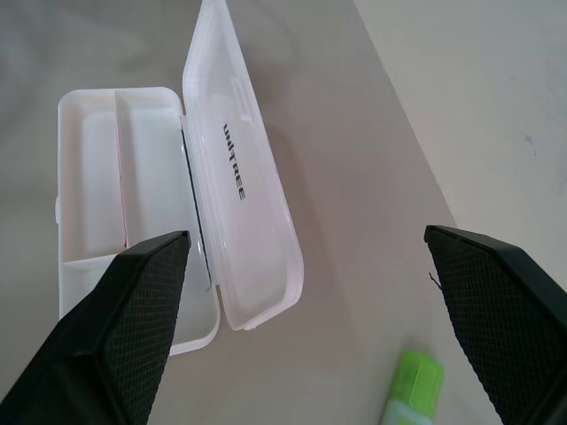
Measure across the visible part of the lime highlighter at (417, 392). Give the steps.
Actual size ≈ 2.8 cm
Endpoints: (391, 385), (436, 398)
Size in pixels = √((436 - 391)² + (398 - 385)²) = 47 px
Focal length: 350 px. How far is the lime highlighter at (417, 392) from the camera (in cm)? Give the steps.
Distance from the camera = focal length × actual size / size in pixels = 350 × 2.8 / 47 = 20.9 cm
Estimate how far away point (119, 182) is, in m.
0.25
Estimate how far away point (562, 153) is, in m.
0.36
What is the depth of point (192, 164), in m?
0.25
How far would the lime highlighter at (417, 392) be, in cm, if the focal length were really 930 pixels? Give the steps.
Distance from the camera = focal length × actual size / size in pixels = 930 × 2.8 / 47 = 55.4 cm
